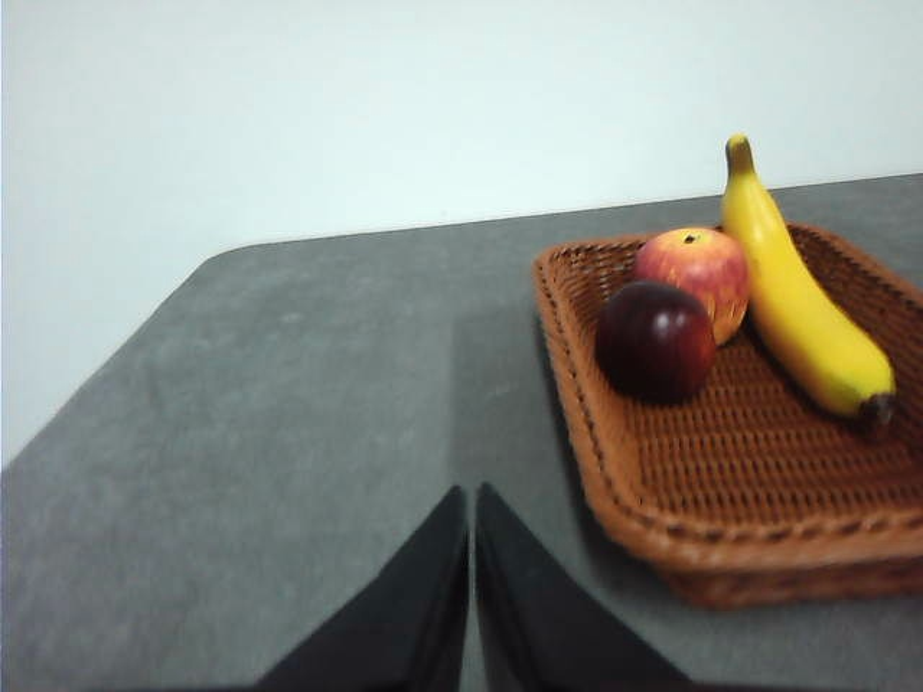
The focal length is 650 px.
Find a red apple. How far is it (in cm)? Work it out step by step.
Location: (700, 260)
Edges: (656, 236), (745, 307)
Apparent size = sqrt((745 - 656)**2 + (307 - 236)**2) = 114 px
True size ~ 6.7 cm
Distance from the camera = focal length * true size / apparent size = 650 * 6.7 / 114 = 38.2 cm
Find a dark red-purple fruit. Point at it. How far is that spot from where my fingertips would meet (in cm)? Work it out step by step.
Where the fingertips would meet: pixel (477, 504), depth ~ 12.3 cm
Dark red-purple fruit: pixel (655, 339), depth ~ 33.7 cm
Ahead = object depth - fingertip depth = 33.7 - 12.3 = 21.4 cm
Right of the fingertips ~ 9.3 cm
Down from the fingertips ~ -3.4 cm
Distance = sqrt(ahead**2 + right**2 + down**2) = sqrt(21.4**2 + 9.3**2 + (-3.4)**2) = 23.6 cm
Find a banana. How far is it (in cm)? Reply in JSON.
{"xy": [812, 338], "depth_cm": 34.3}
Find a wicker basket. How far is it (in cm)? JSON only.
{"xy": [754, 498], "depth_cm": 29.5}
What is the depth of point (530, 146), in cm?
69.3
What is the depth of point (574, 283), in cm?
44.6
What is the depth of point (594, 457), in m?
0.254
